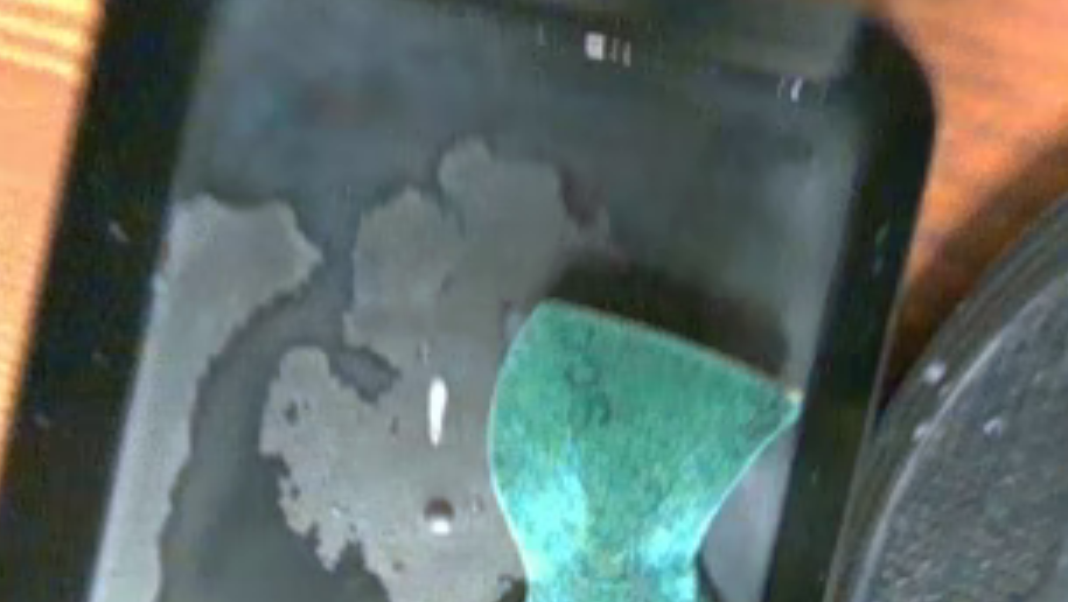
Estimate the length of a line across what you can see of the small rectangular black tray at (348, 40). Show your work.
Actual size ~ 18.7 cm
Edge pixels: (14, 411), (820, 591)
Size in pixels = sqrt((820 - 14)**2 + (591 - 411)**2) = 826 px
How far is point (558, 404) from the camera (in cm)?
25.8
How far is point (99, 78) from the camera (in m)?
0.253
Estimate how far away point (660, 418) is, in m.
0.258
